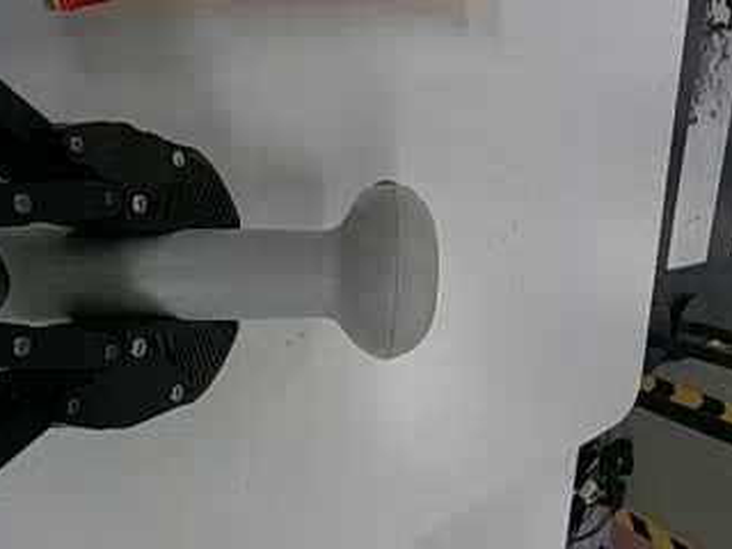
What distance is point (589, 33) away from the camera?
0.343 m

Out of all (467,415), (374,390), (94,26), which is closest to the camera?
(94,26)

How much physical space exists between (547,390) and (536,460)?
64 mm

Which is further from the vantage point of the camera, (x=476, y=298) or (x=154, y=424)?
(x=476, y=298)

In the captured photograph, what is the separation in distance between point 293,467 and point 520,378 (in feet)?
0.624

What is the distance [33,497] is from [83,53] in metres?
0.177

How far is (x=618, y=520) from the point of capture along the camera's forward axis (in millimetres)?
2180

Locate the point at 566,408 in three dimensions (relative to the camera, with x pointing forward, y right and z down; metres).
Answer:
(0.424, 0.175, 0.117)

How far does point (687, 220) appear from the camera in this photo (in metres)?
2.099

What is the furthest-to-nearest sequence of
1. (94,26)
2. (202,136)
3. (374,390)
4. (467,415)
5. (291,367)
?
(467,415), (374,390), (291,367), (202,136), (94,26)

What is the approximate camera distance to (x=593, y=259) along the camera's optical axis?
401 millimetres

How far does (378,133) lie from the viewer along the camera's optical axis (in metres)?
0.265

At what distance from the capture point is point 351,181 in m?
0.262

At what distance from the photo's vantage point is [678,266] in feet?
7.018

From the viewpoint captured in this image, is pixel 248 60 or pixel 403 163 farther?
pixel 403 163

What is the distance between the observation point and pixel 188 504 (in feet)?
0.815

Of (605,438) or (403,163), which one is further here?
(605,438)

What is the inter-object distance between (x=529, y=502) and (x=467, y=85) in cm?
40.0

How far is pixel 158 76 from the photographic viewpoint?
0.667 feet

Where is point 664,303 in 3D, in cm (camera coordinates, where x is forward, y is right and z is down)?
(213.1, 133.0, 12.8)

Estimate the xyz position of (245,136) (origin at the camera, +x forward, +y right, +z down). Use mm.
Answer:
(227, -54, -62)

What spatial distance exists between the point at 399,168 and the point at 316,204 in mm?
55

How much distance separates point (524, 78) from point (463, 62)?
0.056 metres
